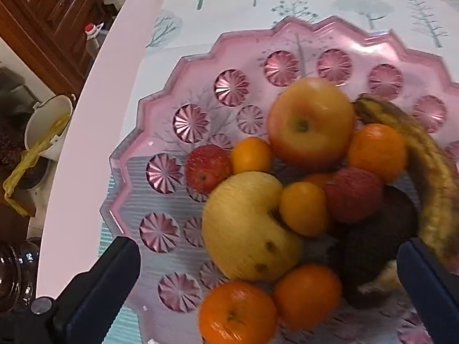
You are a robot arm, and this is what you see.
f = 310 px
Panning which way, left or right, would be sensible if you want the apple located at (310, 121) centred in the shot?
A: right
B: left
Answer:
A
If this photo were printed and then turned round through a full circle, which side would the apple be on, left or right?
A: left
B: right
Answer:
B
